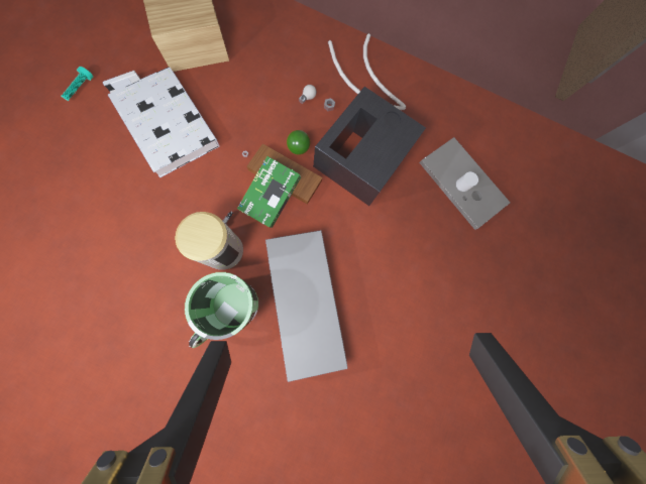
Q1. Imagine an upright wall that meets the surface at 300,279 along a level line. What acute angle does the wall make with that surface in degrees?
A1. About 90 degrees

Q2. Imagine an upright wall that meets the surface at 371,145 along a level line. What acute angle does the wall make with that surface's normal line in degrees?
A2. About 0 degrees

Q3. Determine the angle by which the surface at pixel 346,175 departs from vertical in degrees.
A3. About 1 degree

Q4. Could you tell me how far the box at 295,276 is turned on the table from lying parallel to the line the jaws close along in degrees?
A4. About 81 degrees

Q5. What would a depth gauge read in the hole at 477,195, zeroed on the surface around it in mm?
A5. About 9 millimeters

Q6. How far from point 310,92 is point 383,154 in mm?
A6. About 198 millimeters

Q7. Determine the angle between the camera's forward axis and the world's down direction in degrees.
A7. About 12 degrees

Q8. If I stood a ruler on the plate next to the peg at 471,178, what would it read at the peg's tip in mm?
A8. About 28 millimeters

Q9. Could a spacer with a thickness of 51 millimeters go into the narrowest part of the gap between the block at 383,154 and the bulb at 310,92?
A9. Yes

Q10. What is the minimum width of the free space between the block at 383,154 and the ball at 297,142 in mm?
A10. About 22 millimeters

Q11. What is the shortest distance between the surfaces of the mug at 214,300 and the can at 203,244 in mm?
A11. About 16 millimeters

